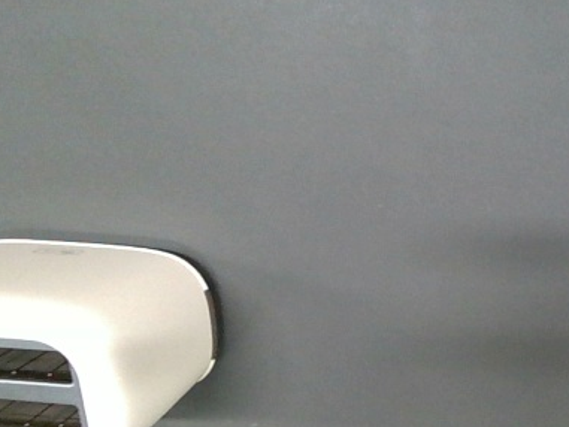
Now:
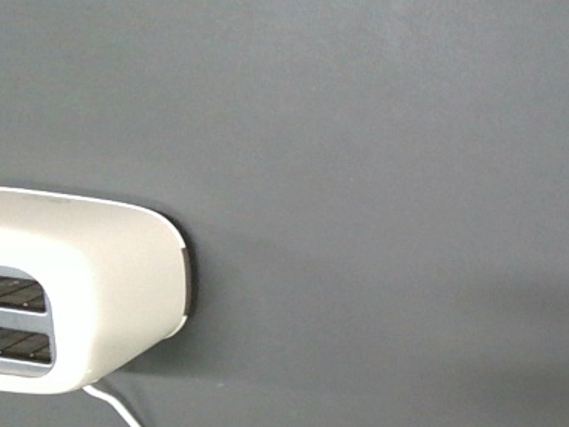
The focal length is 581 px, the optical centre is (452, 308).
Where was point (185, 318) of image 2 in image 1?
[214, 362]
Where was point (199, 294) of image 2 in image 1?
[225, 336]
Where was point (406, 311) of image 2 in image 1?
[445, 338]
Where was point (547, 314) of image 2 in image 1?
out of view
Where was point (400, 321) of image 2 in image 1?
[440, 349]
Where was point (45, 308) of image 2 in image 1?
[70, 376]
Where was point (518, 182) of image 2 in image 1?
[559, 198]
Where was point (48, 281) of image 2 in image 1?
[73, 352]
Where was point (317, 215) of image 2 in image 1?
[345, 246]
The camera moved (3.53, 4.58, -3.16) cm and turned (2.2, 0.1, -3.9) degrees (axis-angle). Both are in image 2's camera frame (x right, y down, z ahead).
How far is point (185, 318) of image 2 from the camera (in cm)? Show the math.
Same point in image 1: (214, 362)
Lens distortion: small
Without the rotation = (214, 362) rotated by (-2.2, -0.1, 3.9) degrees = (208, 368)
Disparity in y = 368 - 318 = 50 px
Pixels from centre = 368 - 308 = 60 px
Depth = (focal length * move down - pixels from centre * move ahead) / disparity = (581 * 4.58 - 60 * (-3.16)) / 50 = (2660.98 - (-189.6)) / 50 = 2850.58 / 50 = 57.0 cm
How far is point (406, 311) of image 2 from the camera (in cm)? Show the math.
Same point in image 1: (445, 338)
Lens distortion: small
Without the rotation = (445, 338) rotated by (-2.2, -0.1, 3.9) degrees = (441, 360)
Disparity in y = 360 - 311 = 49 px
Pixels from centre = 360 - 308 = 52 px
Depth = (focal length * move down - pixels from centre * move ahead) / disparity = (581 * 4.58 - 52 * (-3.16)) / 49 = (2660.98 - (-164.32)) / 49 = 2825.3 / 49 = 57.7 cm
